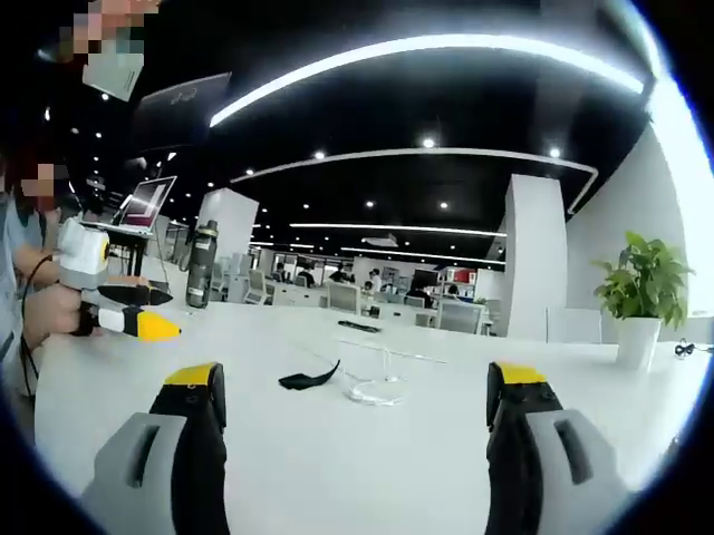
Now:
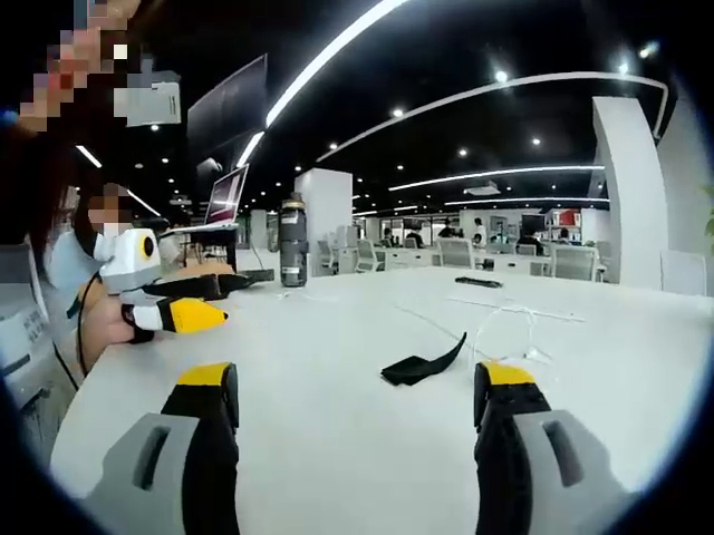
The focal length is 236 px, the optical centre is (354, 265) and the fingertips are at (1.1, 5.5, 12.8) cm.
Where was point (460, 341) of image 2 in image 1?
[335, 366]
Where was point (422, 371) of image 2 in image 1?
[307, 382]
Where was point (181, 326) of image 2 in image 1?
[143, 333]
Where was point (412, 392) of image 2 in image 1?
[301, 395]
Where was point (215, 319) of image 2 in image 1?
[171, 332]
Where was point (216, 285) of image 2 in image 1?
[148, 298]
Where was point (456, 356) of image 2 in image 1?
[331, 376]
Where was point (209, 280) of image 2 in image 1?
[141, 291]
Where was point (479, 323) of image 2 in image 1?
[350, 357]
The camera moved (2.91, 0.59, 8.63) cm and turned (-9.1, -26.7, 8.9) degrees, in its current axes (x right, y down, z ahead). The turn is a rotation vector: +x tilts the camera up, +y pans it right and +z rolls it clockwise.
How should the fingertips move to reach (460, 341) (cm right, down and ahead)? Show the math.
Same point in image 1: (335, 366)
Lens distortion: too large to triangulate
Depth by eye ≈ 20.7 cm
Right of the camera ≈ 10.4 cm
Down from the camera ≈ 7.5 cm
From the fingertips = (right, down, depth) - fingertips = (10.4, 7.5, 20.7) - (1.1, 5.5, 12.8) = (9.3, 2.0, 7.9) cm
Is that point where the fingertips would close? no
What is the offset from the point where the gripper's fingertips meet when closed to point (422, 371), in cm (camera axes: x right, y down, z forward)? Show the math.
Same point in image 1: (307, 382)
Lens distortion: too large to triangulate
Depth by eye ≈ 18.1 cm
Right of the camera ≈ 5.7 cm
Down from the camera ≈ 9.1 cm
From the fingertips = (right, down, depth) - fingertips = (5.7, 9.1, 18.1) - (1.1, 5.5, 12.8) = (4.6, 3.6, 5.3) cm
Is that point where the fingertips would close? no
